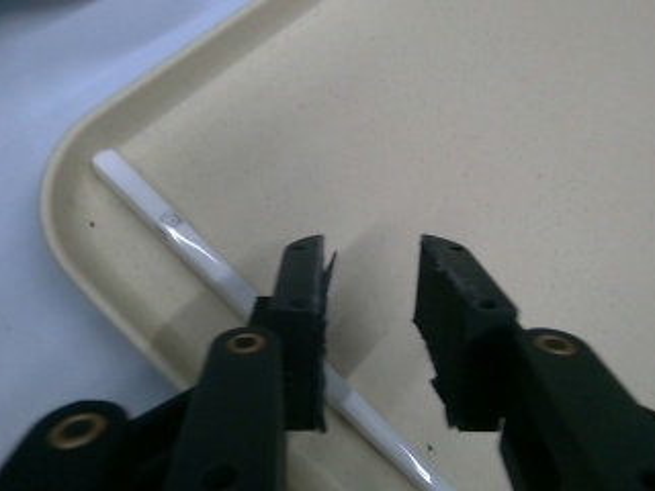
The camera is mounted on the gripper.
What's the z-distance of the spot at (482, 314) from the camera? Somewhere near 7.2 cm.
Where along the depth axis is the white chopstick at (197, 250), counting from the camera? The white chopstick at (197, 250) sits about 13.0 cm away.
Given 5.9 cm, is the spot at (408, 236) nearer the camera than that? No
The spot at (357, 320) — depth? The depth is 13.1 cm.
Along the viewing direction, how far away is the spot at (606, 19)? Depth: 18.5 cm.
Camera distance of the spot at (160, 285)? The spot at (160, 285) sits about 12.6 cm away.
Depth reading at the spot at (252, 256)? 13.3 cm.
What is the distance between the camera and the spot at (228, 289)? 12.8 cm, roughly.
